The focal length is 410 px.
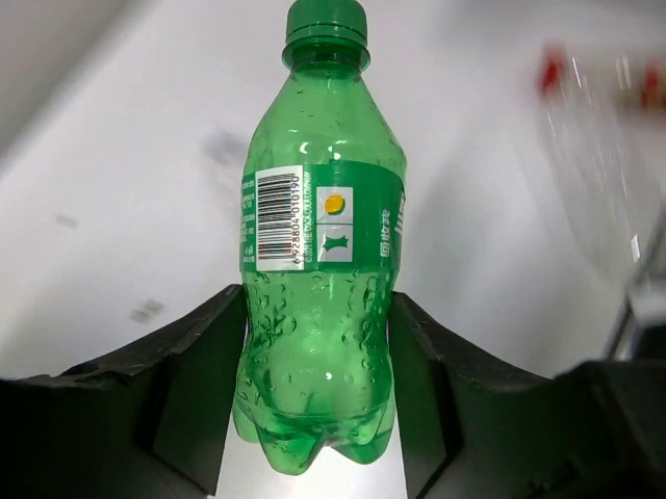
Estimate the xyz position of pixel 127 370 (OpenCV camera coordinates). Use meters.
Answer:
(-0.036, 0.021, 0.072)

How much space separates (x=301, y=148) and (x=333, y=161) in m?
0.01

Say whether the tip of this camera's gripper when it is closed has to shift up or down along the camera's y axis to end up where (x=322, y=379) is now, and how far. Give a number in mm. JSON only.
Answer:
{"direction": "down", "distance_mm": 21}

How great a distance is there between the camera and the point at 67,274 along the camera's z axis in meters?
0.44

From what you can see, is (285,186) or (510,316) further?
(510,316)

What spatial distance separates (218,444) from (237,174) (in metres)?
0.37

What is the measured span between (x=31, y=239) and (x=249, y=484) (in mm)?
371

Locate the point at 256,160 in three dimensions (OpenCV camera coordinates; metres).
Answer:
(-0.024, -0.030, 0.131)

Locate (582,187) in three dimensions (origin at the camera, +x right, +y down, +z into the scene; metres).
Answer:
(0.230, -0.061, 0.374)

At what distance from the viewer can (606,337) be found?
0.33m

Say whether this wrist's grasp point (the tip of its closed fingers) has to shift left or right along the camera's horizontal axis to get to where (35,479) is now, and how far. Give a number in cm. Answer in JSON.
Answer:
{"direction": "left", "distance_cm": 2.9}

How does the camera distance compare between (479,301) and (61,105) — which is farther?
(61,105)

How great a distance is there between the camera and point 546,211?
372 millimetres

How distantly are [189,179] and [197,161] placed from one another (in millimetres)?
23

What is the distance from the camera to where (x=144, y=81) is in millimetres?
521

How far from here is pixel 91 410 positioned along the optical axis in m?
0.05

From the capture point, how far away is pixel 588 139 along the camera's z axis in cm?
38.8

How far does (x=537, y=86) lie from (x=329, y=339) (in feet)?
1.35

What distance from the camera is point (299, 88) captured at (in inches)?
5.38

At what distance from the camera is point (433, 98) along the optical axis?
43.4 cm

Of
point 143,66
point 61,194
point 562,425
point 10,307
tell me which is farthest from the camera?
point 143,66

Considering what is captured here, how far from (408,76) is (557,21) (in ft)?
0.56

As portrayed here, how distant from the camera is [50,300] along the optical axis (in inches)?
17.08

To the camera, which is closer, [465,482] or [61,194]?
[465,482]

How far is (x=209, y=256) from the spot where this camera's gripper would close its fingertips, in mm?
294

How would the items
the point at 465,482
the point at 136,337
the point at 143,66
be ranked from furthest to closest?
the point at 143,66 > the point at 136,337 > the point at 465,482

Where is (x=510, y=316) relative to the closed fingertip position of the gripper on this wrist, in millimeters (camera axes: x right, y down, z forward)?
(158, 37, 198)
